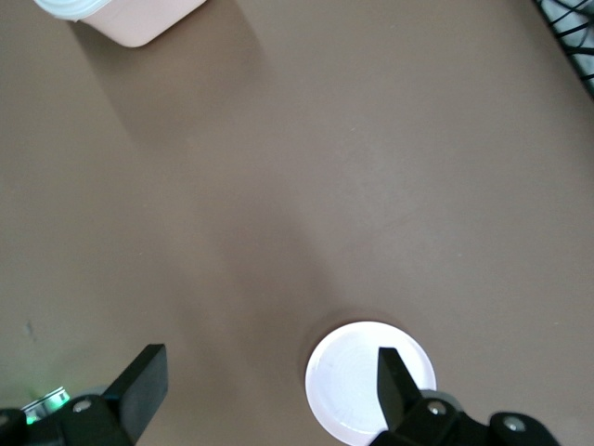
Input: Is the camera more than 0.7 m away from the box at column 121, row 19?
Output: No
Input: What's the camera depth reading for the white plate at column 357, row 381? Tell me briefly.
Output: 0.53 m.
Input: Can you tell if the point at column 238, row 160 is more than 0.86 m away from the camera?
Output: No
